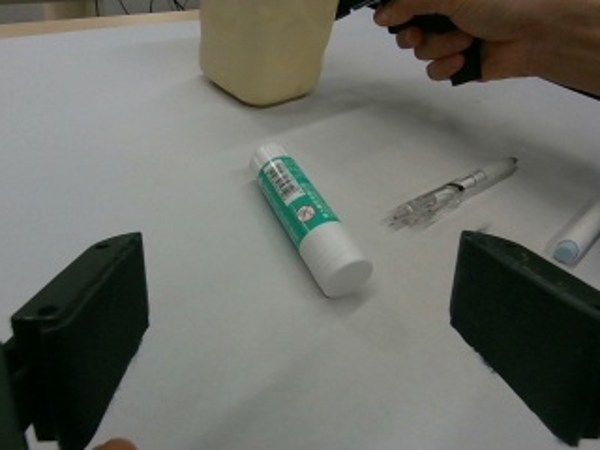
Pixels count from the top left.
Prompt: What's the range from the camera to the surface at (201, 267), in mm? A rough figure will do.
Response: I'd estimate 193 millimetres.

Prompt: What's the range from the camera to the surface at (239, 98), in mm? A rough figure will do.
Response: I'd estimate 319 millimetres.

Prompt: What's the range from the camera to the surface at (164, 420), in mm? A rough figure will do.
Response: I'd estimate 138 millimetres.

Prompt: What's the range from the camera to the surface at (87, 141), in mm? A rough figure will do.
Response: I'd estimate 250 millimetres.

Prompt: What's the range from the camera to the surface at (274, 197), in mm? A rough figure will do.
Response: I'd estimate 219 millimetres.

